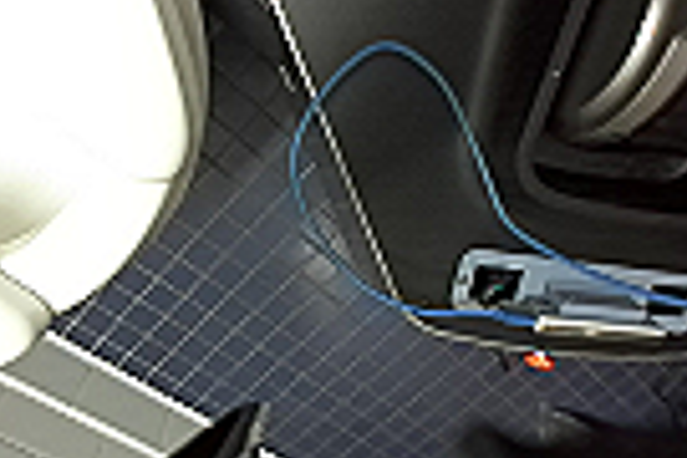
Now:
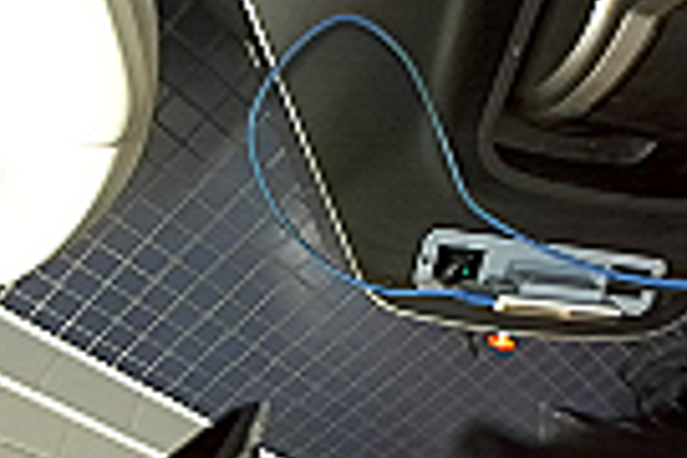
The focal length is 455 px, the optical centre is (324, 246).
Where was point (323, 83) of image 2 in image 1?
[361, 109]
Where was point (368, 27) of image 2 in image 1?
[404, 53]
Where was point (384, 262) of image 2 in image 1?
[419, 281]
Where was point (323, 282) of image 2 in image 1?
[348, 297]
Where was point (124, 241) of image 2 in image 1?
[154, 257]
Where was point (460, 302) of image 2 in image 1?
[499, 323]
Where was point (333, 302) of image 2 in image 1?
[359, 317]
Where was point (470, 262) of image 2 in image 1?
[509, 282]
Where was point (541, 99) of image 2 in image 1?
[583, 121]
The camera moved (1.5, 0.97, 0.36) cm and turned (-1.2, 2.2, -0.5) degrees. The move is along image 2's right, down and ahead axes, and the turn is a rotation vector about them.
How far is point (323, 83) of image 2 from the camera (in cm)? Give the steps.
Same point in image 1: (361, 109)
Lens distortion: small
Corrected for the turn = (361, 109) rotated by (1.2, -2.2, 0.5) degrees = (345, 99)
Parallax in x = 345 - 323 = 22 px
Pixels from centre = 345 - 324 = 21 px
Depth = (focal length * move right - pixels from centre * move ahead) / parallax = (455 * 1.5 - 21 * 0.36) / 22 = (682.5 - 7.56) / 22 = 674.94 / 22 = 30.7 cm
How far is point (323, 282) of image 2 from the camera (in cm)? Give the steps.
Same point in image 1: (348, 297)
Lens distortion: small
Corrected for the turn = (348, 297) rotated by (1.2, -2.2, 0.5) degrees = (330, 287)
Parallax in x = 330 - 323 = 7 px, too small to triangulate
Depth ≈ 76.1 cm
